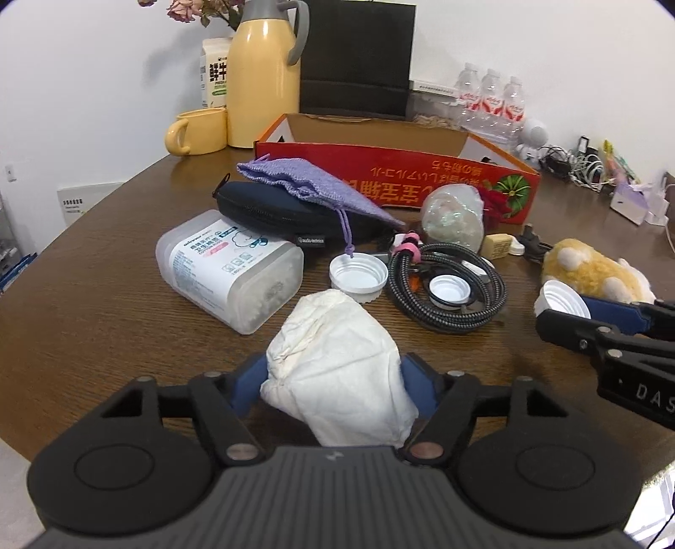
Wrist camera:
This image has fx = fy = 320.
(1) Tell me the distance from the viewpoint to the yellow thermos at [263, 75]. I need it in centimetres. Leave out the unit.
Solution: 44.3
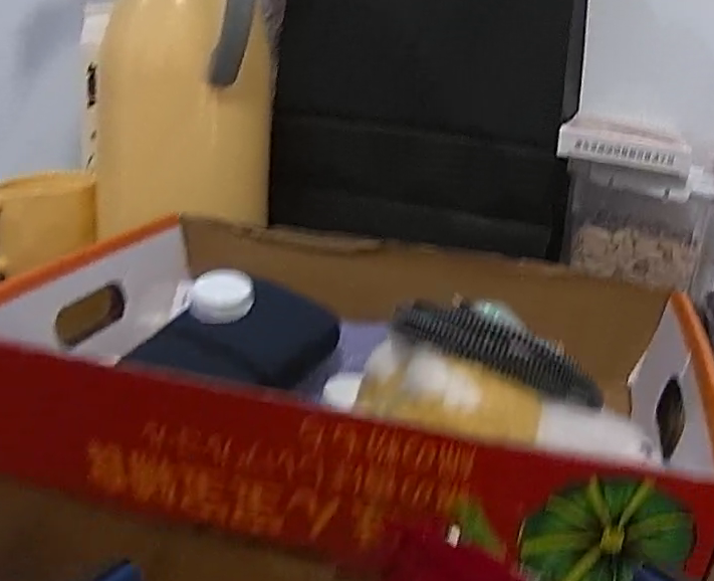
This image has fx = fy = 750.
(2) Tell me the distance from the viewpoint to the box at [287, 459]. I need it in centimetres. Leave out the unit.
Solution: 25.1
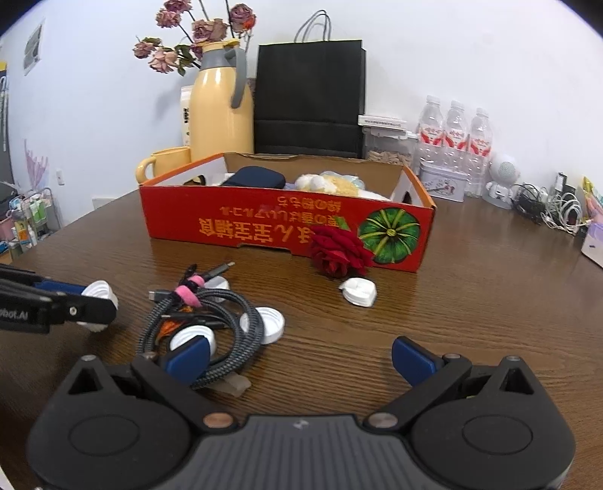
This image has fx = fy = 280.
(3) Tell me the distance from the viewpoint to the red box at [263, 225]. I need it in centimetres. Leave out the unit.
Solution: 27.6
